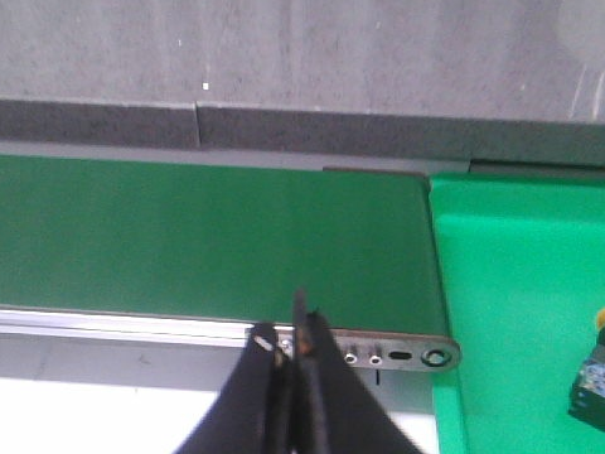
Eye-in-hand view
**Distance between the spot at pixel column 129, row 189 and the green belt at column 145, row 231 please
Give it in cm. Reply in plain English.**
The green belt at column 145, row 231 lies at a distance from the spot at pixel column 129, row 189 of about 4.8cm.

**Between the green belt at column 145, row 231 and the spot at pixel column 475, row 285, what's closest to the camera? Reply in plain English.**
Looking at the green belt at column 145, row 231 and the spot at pixel column 475, row 285, the camera sits closer to the green belt at column 145, row 231.

**For this image, determine the depth of the spot at pixel column 314, row 15. Give it in cm. Reply in plain English.**
The spot at pixel column 314, row 15 has a depth from the camera of 62.4cm.

**Less than 70cm from the camera: is that where the spot at pixel column 129, row 189 is? Answer yes or no.**
yes

**How far into the scene is the spot at pixel column 106, row 104, counting from the camera? Give it in cm. Reply in plain English.**
The distance from the camera to the spot at pixel column 106, row 104 is 48.3cm.

**Checking: how far is the spot at pixel column 475, row 285 from the spot at pixel column 479, row 254? Give it in cm. Reply in plain English.**
A string stretched from the spot at pixel column 475, row 285 to the spot at pixel column 479, row 254 would measure 3.6cm.

**Which is nearest the camera out of the spot at pixel column 37, row 273 and the spot at pixel column 348, row 75? Reply in plain English.**
Of the spot at pixel column 37, row 273 and the spot at pixel column 348, row 75, nearest the camera position is the spot at pixel column 37, row 273.

**What's the z-distance of the spot at pixel column 479, row 254 from the camera? Give it in cm. Reply in plain English.**
The distance from the camera to the spot at pixel column 479, row 254 is 50.2cm.

